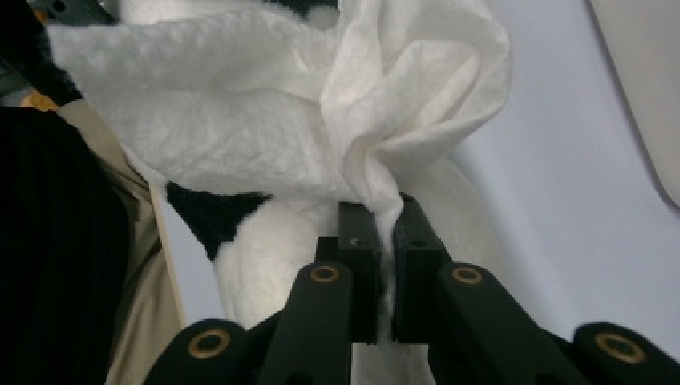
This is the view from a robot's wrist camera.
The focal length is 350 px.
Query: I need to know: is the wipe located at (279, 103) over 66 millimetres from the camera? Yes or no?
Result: Yes
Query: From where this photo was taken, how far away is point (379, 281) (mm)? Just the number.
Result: 87
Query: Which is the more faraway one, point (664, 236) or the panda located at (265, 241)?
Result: point (664, 236)
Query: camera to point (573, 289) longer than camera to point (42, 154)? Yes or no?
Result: No
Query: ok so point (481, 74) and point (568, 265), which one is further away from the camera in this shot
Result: point (568, 265)
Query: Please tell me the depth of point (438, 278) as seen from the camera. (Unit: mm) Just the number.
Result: 70
